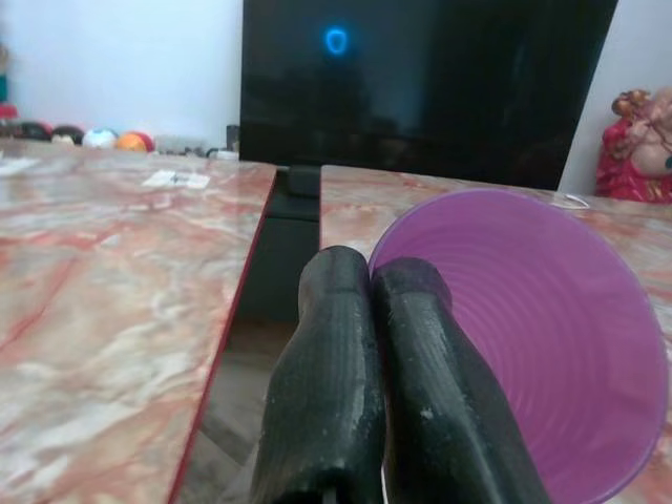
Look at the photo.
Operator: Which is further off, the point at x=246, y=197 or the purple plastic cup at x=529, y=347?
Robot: The point at x=246, y=197, I'd say.
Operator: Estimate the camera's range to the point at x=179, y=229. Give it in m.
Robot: Roughly 0.541 metres.
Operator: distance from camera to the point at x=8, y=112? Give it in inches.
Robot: 48.5 inches from the camera.
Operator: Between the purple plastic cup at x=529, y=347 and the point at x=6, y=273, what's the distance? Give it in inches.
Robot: 17.9 inches
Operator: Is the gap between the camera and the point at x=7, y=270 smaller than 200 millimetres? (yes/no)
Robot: No
